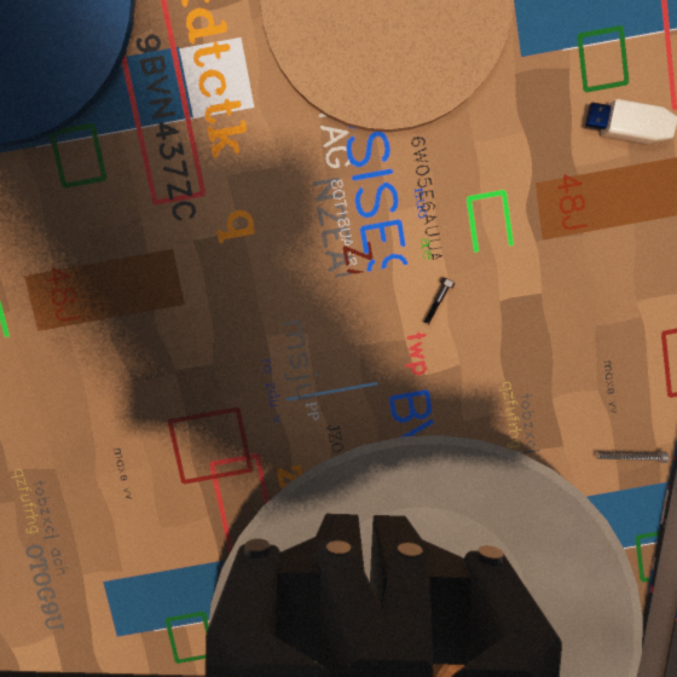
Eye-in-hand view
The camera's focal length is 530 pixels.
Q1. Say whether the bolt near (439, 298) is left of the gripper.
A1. no

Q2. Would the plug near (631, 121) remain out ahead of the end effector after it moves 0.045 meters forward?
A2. yes

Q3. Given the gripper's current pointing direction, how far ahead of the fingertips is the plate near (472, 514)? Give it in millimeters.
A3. about 77 millimeters

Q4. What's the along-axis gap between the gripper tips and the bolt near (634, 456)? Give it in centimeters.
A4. about 7.8 centimeters

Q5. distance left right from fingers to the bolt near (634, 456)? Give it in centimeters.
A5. 10.7 centimeters right

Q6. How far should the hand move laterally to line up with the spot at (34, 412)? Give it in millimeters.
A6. 119 millimeters left

